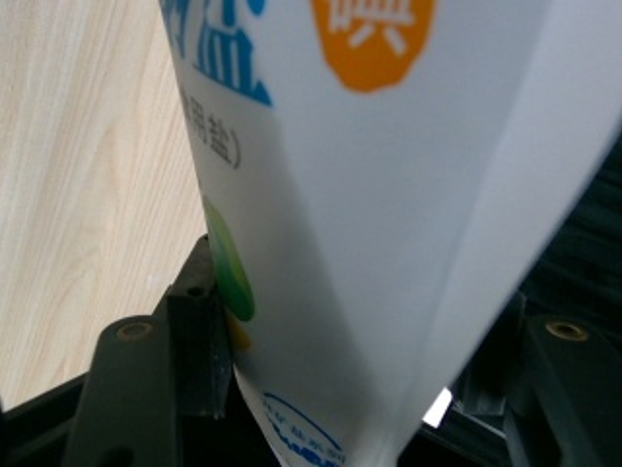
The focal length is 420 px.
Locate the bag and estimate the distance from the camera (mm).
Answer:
(383,195), 54 mm

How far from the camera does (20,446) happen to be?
6.1cm

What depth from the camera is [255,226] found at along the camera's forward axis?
64 millimetres

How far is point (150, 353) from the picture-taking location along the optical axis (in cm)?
6.4

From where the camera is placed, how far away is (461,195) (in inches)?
2.02

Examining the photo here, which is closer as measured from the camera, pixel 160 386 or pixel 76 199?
pixel 160 386

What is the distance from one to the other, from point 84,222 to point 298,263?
8.06 inches

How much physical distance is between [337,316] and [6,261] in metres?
0.194

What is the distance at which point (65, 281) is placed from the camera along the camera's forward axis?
0.763 feet

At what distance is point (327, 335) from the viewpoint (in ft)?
0.226

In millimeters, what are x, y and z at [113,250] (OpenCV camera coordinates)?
(-125, 10, 261)

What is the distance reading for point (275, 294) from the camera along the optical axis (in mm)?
70

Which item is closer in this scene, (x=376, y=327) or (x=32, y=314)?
(x=376, y=327)

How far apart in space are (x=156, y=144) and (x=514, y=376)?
0.774ft

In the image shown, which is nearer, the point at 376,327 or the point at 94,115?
the point at 376,327

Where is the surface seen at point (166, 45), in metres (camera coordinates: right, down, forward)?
(-0.079, -0.102, 0.225)

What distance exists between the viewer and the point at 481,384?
0.264 ft

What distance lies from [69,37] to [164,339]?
0.538 feet
